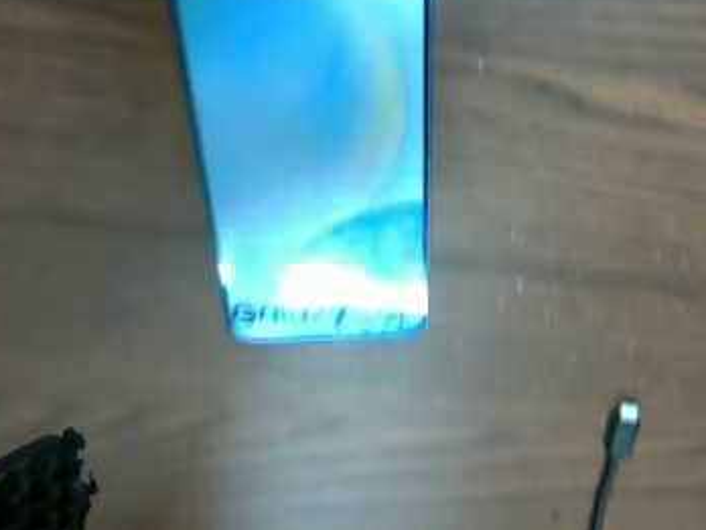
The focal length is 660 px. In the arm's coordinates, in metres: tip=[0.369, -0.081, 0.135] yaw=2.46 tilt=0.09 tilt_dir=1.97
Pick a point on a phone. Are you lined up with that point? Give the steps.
Phone: at (299, 100)
Where the gripper would land: (363, 147)
Error right in the image ≈ -0.019 m
Error up in the image ≈ 0.015 m
Image right, in the arm's axes = (cos(yaw), sin(yaw)) = (cos(2.46), sin(2.46)) = (-0.777, 0.630)
Image up, in the arm's axes = (-sin(yaw), cos(yaw)) = (-0.630, -0.777)
Move = error right × image right + error up × image up = -0.019 × (-0.777, 0.630) + 0.015 × (-0.630, -0.777) = (0.005, -0.024) m
New position = tip + move = (0.369, -0.081) + (0.005, -0.024) = (0.374, -0.105) m
Distance to move = √(0.005² + (-0.024)²) = 0.025 m
Lined up (within 0.02 m)? 0.025 ≥ 0.02, so no
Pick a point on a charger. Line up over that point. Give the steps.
Charger: at (605, 492)
Where the gripper would land: (363, 147)
Error right in the image ≈ 0.114 m
Error up in the image ≈ -0.182 m
Image right, in the arm's axes = (cos(yaw), sin(yaw)) = (cos(2.46), sin(2.46)) = (-0.777, 0.630)
Image up, in the arm's axes = (-sin(yaw), cos(yaw)) = (-0.630, -0.777)
Move = error right × image right + error up × image up = 0.114 × (-0.777, 0.630) + (-0.182) × (-0.630, -0.777) = (0.026, 0.213) m
New position = tip + move = (0.369, -0.081) + (0.026, 0.213) = (0.395, 0.132) m
Distance to move = √(0.026² + 0.213²) = 0.215 m
Lined up before moving (within 0.02 m)? 0.215 ≥ 0.02, so no
